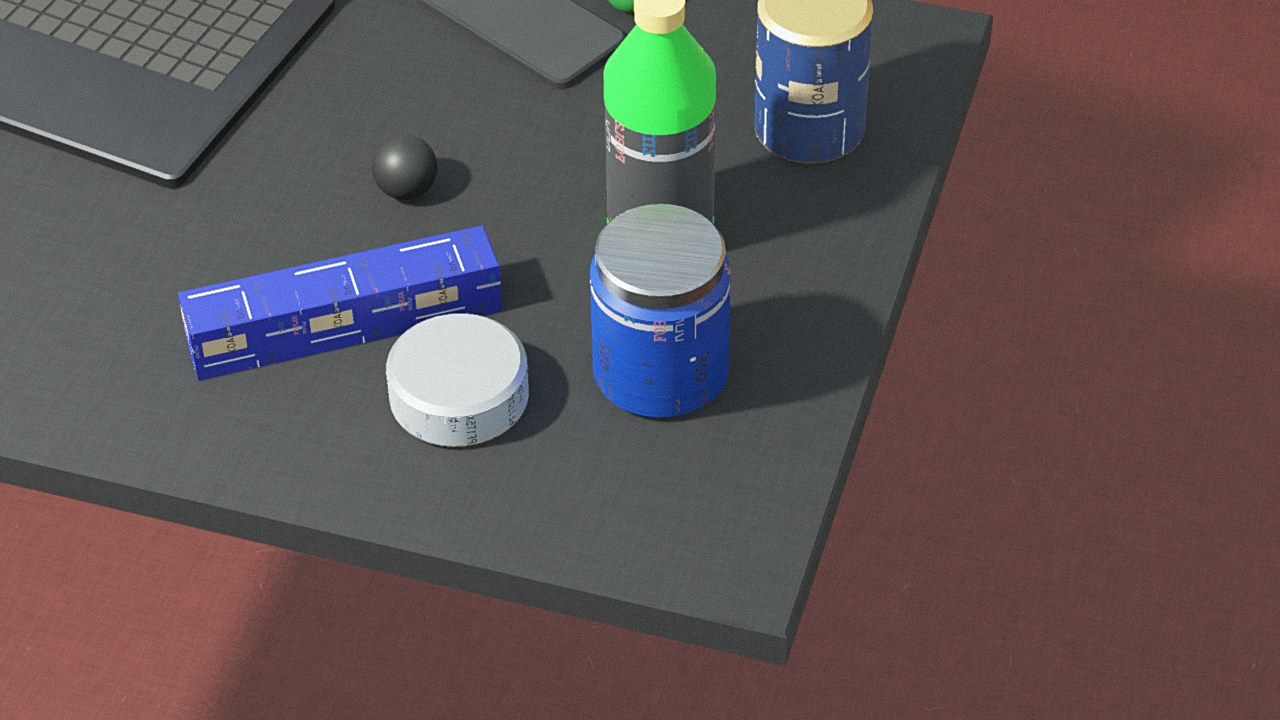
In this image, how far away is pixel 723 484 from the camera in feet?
5.543

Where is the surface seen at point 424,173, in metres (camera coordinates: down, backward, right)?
(-0.120, -1.833, -0.139)

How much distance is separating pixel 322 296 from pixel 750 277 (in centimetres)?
27.4

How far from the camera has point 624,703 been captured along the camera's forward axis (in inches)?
107.95

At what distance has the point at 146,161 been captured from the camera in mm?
1868

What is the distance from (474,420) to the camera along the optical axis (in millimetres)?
1691

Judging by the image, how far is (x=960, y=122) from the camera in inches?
75.71

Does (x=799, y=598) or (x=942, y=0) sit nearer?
(x=799, y=598)

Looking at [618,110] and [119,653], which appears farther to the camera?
[119,653]

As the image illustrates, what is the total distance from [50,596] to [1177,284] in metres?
1.256

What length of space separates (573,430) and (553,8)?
1.266 feet

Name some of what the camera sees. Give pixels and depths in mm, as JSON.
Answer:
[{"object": "can", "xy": [457, 380], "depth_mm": 1701}, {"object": "box", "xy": [339, 302], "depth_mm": 1738}]

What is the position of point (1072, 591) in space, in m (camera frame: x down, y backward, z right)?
(0.231, -2.831, 0.431)

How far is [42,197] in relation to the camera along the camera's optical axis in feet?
6.112

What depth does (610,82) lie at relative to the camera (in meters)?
1.730

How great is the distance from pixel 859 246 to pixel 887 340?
0.252 feet

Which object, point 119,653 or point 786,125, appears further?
point 119,653

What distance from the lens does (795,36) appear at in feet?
5.907
